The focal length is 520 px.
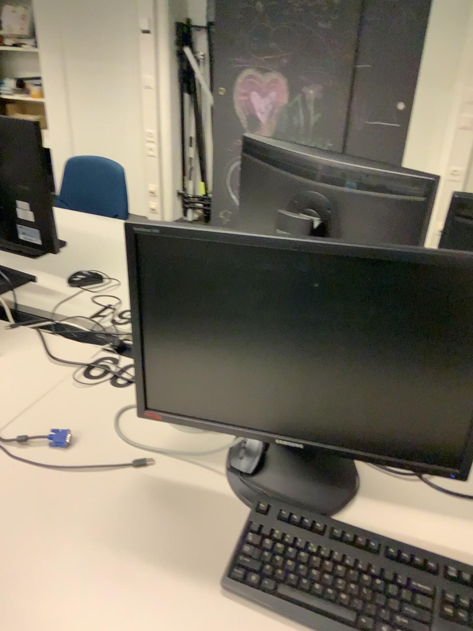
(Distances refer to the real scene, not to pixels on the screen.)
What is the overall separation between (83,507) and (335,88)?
3366 mm

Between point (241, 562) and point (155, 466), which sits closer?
point (241, 562)

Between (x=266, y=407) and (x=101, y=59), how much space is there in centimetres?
404

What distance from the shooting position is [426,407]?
790mm

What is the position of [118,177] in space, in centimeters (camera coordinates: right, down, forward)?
(-52, -58, 230)

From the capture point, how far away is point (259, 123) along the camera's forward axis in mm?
3854

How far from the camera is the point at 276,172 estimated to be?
4.51ft

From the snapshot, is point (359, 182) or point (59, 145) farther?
point (59, 145)

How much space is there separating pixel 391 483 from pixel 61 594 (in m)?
0.59

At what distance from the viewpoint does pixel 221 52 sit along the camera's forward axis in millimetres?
3742

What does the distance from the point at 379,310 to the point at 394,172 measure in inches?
22.5

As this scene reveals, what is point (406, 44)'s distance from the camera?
331 centimetres

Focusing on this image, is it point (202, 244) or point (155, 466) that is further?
point (155, 466)

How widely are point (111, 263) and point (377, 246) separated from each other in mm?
1226

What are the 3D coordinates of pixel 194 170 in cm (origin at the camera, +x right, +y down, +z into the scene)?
(-34, -115, 434)

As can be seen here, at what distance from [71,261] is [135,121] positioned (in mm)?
2747

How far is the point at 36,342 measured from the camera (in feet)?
4.40

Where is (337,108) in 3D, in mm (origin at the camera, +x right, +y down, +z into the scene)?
(704, -1380, 3602)

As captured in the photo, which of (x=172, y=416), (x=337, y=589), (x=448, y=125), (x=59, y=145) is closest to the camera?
(x=337, y=589)

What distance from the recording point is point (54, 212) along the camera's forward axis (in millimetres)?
2322

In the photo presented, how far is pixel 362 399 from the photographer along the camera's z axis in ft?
2.66

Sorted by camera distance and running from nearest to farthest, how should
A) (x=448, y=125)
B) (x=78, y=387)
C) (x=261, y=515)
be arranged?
1. (x=261, y=515)
2. (x=78, y=387)
3. (x=448, y=125)

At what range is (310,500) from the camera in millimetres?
905
